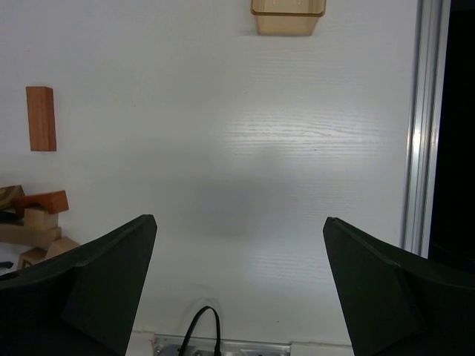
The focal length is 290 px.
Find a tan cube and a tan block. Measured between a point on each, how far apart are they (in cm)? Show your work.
Tan cube: at (38, 220), depth ≈ 40.4 cm
Tan block: at (64, 244), depth ≈ 41.8 cm
Difference in the image plane ≈ 4.6 cm
Depth difference = 41.8 - 40.4 = 1.4 cm
Distance = √(difference in the image plane² + depth difference²) = √(4.6² + 1.4²) = 4.8 cm
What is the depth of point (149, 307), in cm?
43.6
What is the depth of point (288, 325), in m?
0.419
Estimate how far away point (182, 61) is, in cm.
39.0
